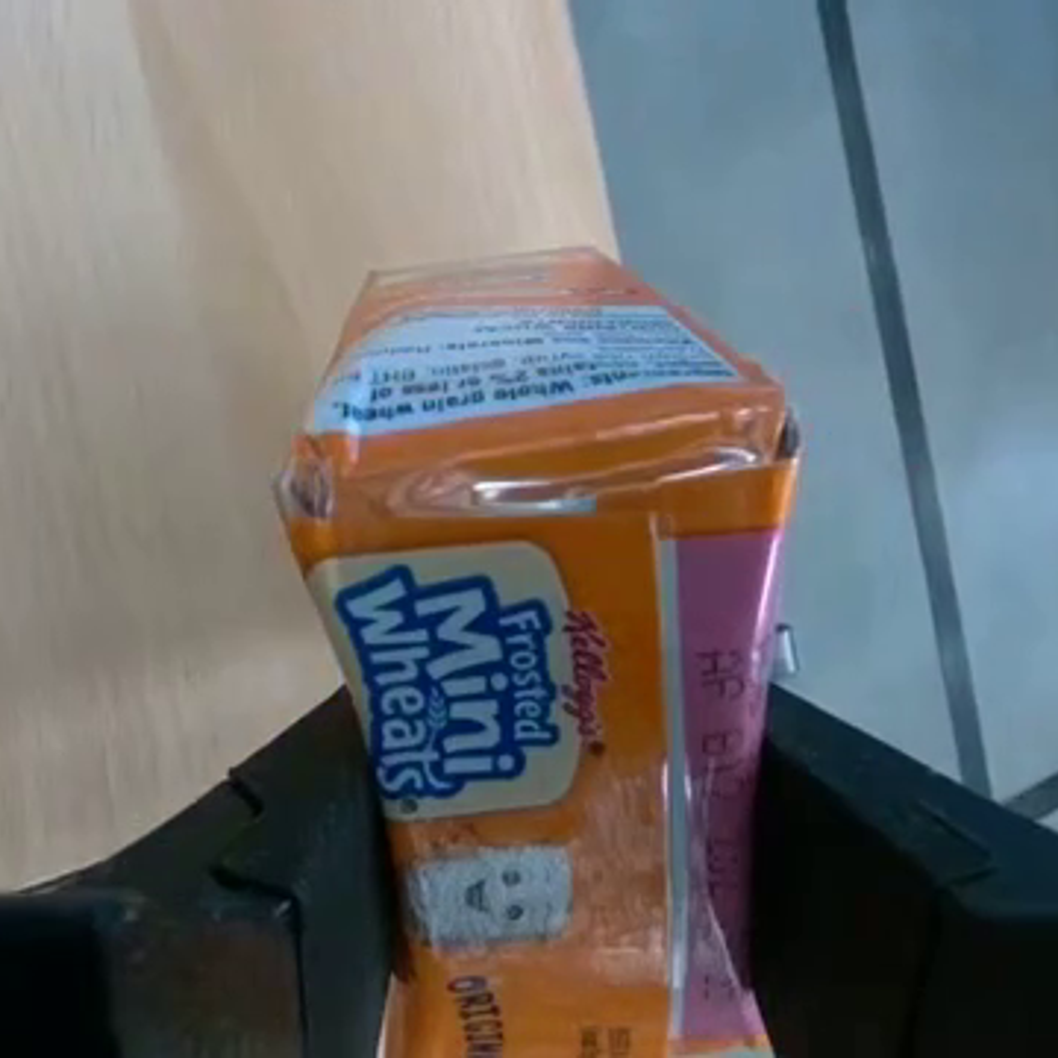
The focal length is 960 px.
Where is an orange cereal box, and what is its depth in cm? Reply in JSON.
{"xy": [536, 483], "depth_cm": 6.8}
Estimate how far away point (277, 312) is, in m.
0.20
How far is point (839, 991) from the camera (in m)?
0.07
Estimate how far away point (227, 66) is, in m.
0.20
